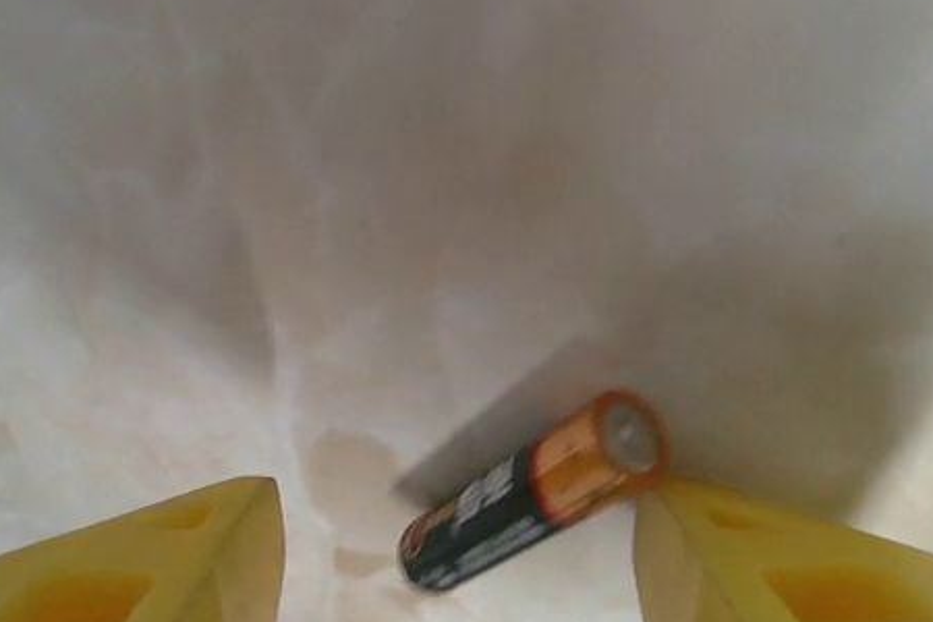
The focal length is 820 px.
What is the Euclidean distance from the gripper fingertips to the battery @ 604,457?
~2.1 centimetres

